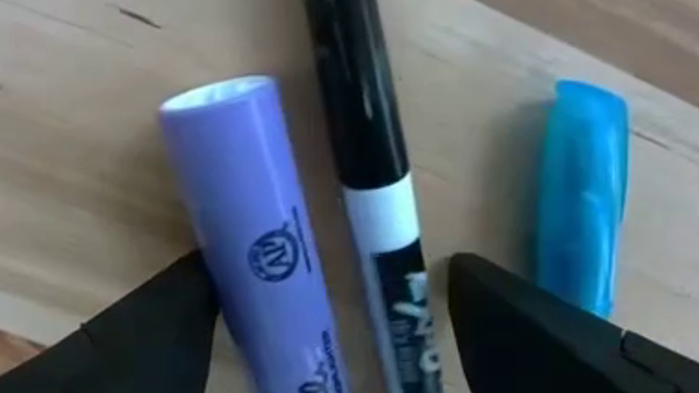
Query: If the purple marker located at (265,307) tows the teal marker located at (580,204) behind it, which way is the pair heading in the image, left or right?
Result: left
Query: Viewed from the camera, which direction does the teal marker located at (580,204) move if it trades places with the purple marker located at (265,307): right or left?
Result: left
